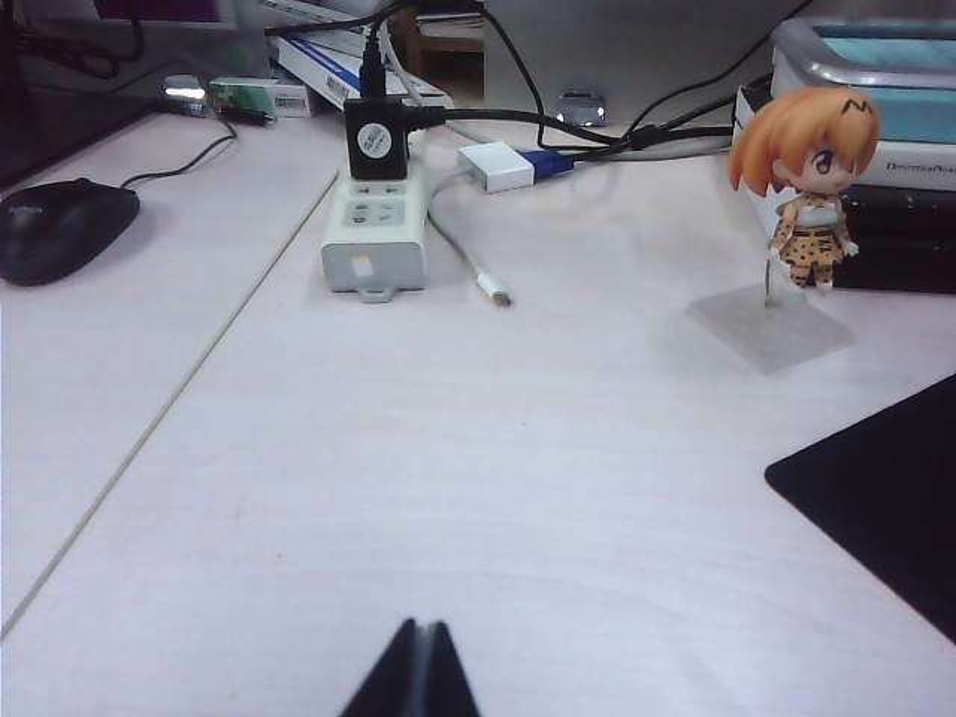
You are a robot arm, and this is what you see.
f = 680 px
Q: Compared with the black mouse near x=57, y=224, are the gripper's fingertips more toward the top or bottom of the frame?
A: The gripper's fingertips are closer to the bottom edge than the black mouse near x=57, y=224.
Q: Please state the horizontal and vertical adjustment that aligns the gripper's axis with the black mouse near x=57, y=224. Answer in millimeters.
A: Move 251 millimeters left and 46 millimeters down.
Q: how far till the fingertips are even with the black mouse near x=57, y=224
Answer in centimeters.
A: About 32.5 centimeters.
